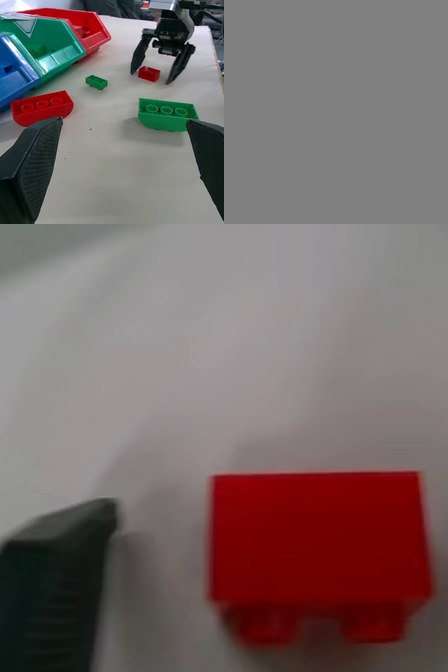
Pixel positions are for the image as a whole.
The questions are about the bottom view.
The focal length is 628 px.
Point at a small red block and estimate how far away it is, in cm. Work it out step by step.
Position in the image: (318, 533)
Edges: (209, 560), (429, 556)
Size in the image = sqrt((429 - 209)**2 + (560 - 556)**2) = 220 px
Actual size ~ 3.1 cm
Depth = focal length * actual size / size in the image = 628 * 3.1 / 220 = 8.8 cm
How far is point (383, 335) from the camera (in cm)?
12.5
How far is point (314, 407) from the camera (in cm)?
11.9
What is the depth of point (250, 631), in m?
0.092
